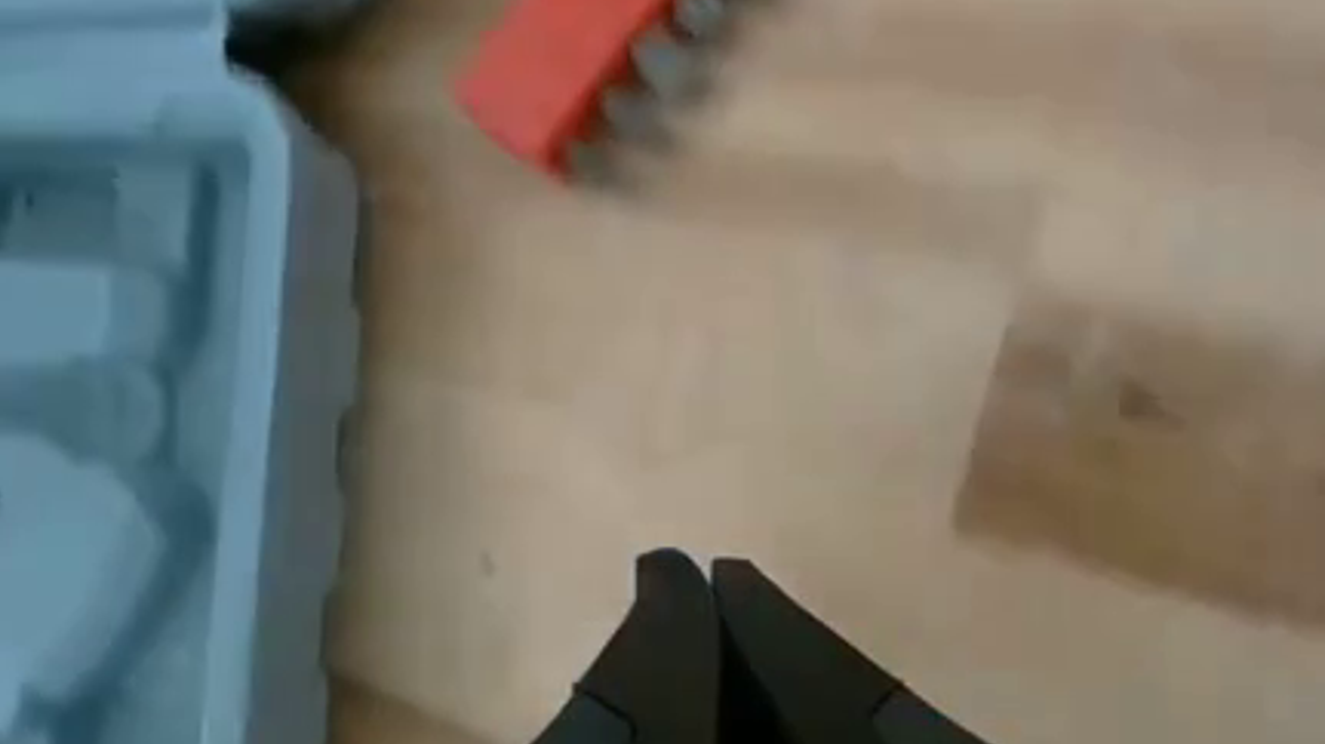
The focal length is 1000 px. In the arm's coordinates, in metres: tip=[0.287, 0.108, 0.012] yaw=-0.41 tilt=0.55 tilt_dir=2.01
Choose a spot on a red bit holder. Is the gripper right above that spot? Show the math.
Red bit holder: at (644, 23)
Spot straight below the gripper: (771, 583)
Gap right in the image ~ -0.015 m
Gap up in the image ~ 0.071 m
Image right, in the arm's axes = (cos(yaw), sin(yaw)) = (cos(-0.41), sin(-0.41)) = (0.917, -0.399)
Image up, in the arm's axes = (-sin(yaw), cos(yaw)) = (0.399, 0.917)
Move = gap right * image right + gap up * image up = -0.015 * (0.917, -0.399) + 0.071 * (0.399, 0.917) = (0.015, 0.071) m
Goal = tip + move = (0.287, 0.108) + (0.015, 0.071) = (0.302, 0.179) m
Distance to move = sqrt(0.015**2 + 0.071**2) = 0.073 m
Lined up (within 0.02 m)? 0.073 >= 0.02, so no
